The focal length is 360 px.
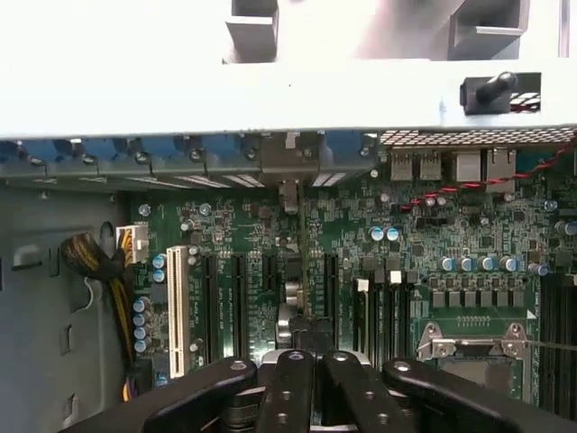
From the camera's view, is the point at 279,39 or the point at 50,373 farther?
the point at 279,39

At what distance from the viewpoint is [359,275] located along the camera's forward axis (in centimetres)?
23.7

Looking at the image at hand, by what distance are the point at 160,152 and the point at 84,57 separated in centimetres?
19.3

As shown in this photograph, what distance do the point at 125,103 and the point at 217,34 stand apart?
193mm

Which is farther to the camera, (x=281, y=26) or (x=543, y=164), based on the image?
(x=281, y=26)

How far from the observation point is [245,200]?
238mm

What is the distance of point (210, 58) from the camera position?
0.25m

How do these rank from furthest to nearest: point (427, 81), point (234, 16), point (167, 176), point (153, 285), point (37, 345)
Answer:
point (153, 285)
point (234, 16)
point (37, 345)
point (167, 176)
point (427, 81)

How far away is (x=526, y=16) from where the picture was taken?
8.05 inches

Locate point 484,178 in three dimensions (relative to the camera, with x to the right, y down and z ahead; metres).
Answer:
(0.115, -0.025, 0.206)

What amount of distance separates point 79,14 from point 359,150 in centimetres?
24.8

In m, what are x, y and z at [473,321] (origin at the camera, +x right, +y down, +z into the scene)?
(0.124, 0.067, 0.235)

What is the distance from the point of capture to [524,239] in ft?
0.77

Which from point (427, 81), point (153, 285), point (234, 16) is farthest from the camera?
point (153, 285)

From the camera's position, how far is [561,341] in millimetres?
233

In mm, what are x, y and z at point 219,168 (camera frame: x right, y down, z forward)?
(-25, -19, 130)

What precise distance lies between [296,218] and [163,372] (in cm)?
13.8

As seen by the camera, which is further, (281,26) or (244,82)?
(281,26)

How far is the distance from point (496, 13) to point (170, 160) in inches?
8.68

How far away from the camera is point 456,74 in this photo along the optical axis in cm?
8.7

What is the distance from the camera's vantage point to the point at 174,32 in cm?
25.2

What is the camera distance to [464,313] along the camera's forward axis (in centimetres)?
23.5

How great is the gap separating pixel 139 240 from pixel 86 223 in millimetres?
32
